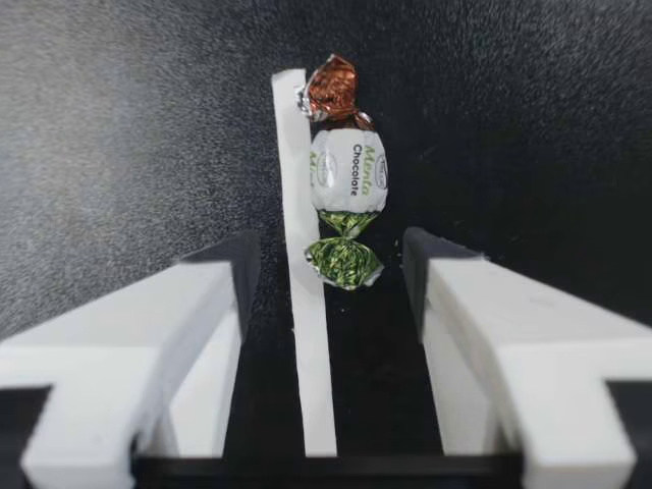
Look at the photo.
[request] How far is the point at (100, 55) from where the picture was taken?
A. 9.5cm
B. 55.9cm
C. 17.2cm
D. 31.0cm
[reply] C
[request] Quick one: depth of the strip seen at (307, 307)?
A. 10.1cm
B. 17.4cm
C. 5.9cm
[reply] B
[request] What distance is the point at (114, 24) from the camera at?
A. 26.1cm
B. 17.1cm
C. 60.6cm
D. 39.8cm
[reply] B
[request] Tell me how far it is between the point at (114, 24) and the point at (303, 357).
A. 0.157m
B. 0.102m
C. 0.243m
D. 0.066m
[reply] B
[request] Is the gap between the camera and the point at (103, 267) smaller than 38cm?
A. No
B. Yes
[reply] B
